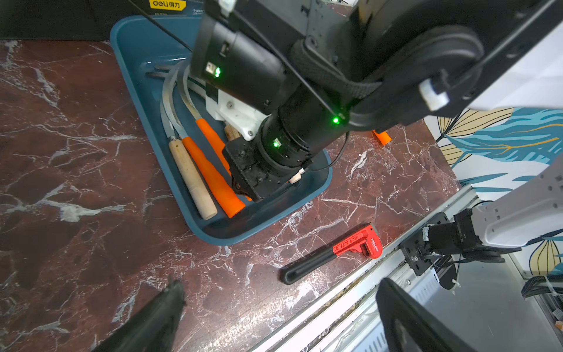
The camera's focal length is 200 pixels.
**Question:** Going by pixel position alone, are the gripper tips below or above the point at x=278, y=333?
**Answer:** above

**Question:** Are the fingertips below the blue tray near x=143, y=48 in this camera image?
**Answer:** yes

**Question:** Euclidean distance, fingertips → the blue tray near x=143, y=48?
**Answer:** around 40.8 cm

